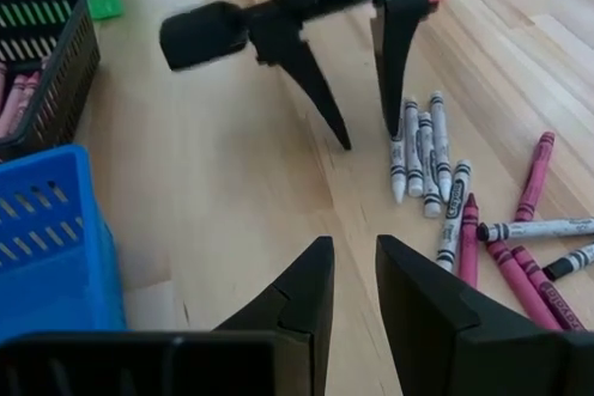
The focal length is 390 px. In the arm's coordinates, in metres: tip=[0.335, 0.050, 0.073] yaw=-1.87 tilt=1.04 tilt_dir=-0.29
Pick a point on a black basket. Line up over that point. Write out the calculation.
Black basket: pixel (11, 26)
Where the gripper would land: (348, 343)
Gap right in the picture ≈ -0.238 m
Gap up in the picture ≈ 0.207 m
Picture right, in the arm's axes = (cos(yaw), sin(yaw)) = (cos(-1.87), sin(-1.87)) = (-0.295, -0.956)
Picture up, in the arm's axes = (-sin(yaw), cos(yaw)) = (0.956, -0.295)
Move = gap right × picture right + gap up × picture up = -0.238 × (-0.295, -0.956) + 0.207 × (0.956, -0.295) = (0.268, 0.166) m
New position = tip + move = (0.335, 0.050) + (0.268, 0.166) = (0.603, 0.216) m
Length of the move = √(0.268² + 0.166²) = 0.315 m
Lined up before the move (within 0.02 m)? 0.315 ≥ 0.02, so no
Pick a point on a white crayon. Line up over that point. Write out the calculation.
White crayon: pixel (432, 199)
Where the gripper would land: (348, 343)
Gap right in the picture ≈ 0.050 m
Gap up in the picture ≈ 0.076 m
Picture right, in the arm's axes = (cos(yaw), sin(yaw)) = (cos(-1.87), sin(-1.87)) = (-0.295, -0.956)
Picture up, in the arm's axes = (-sin(yaw), cos(yaw)) = (0.956, -0.295)
Move = gap right × picture right + gap up × picture up = 0.050 × (-0.295, -0.956) + 0.076 × (0.956, -0.295) = (0.058, -0.070) m
New position = tip + move = (0.335, 0.050) + (0.058, -0.070) = (0.393, -0.020) m
Length of the move = √(0.058² + (-0.070)²) = 0.091 m
Lined up before the move (within 0.02 m)? 0.091 ≥ 0.02, so no
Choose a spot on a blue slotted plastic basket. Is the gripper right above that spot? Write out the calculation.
Blue slotted plastic basket: pixel (28, 245)
Where the gripper would land: (348, 343)
Gap right in the picture ≈ -0.157 m
Gap up in the picture ≈ 0.040 m
Picture right, in the arm's axes = (cos(yaw), sin(yaw)) = (cos(-1.87), sin(-1.87)) = (-0.295, -0.956)
Picture up, in the arm's axes = (-sin(yaw), cos(yaw)) = (0.956, -0.295)
Move = gap right × picture right + gap up × picture up = -0.157 × (-0.295, -0.956) + 0.040 × (0.956, -0.295) = (0.085, 0.138) m
New position = tip + move = (0.335, 0.050) + (0.085, 0.138) = (0.420, 0.188) m
Length of the move = √(0.085² + 0.138²) = 0.162 m
Lined up (within 0.02 m)? 0.162 ≥ 0.02, so no
